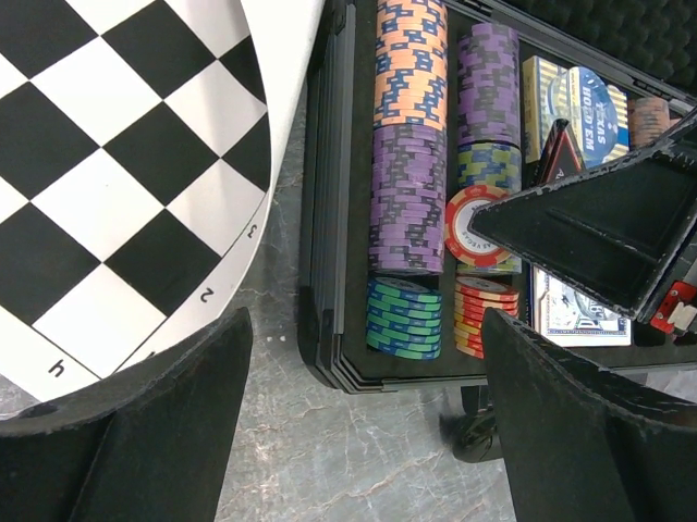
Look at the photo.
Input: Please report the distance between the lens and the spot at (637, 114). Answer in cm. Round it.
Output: 32
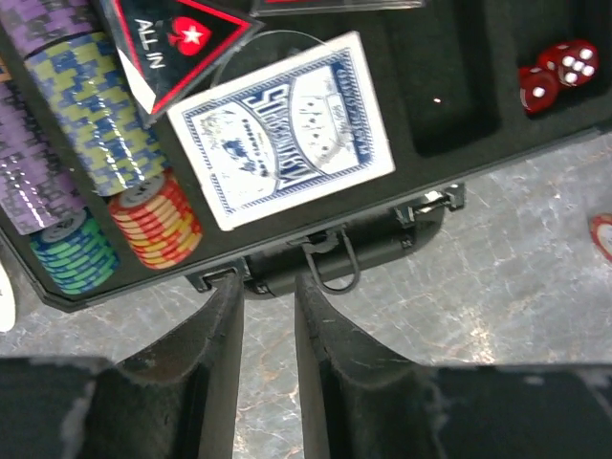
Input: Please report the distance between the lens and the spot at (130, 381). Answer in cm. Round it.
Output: 4
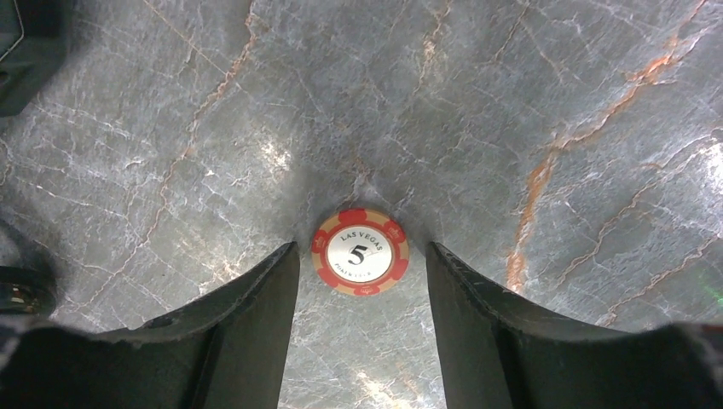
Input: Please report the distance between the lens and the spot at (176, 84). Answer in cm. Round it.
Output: 13
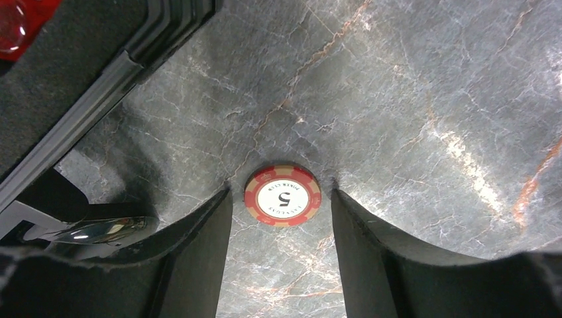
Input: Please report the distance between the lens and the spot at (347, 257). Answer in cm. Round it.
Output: 11
